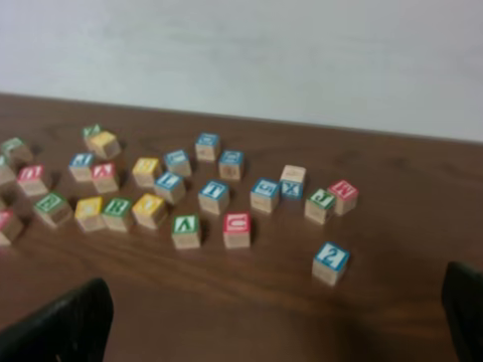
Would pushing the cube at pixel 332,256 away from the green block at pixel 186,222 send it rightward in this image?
yes
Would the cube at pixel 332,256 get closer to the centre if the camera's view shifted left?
no
